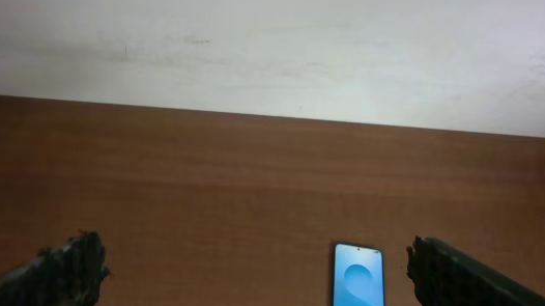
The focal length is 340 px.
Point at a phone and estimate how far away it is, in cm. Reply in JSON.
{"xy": [357, 260], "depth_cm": 51.1}
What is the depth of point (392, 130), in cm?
66.4
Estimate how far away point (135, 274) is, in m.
0.476
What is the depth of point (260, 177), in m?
0.579
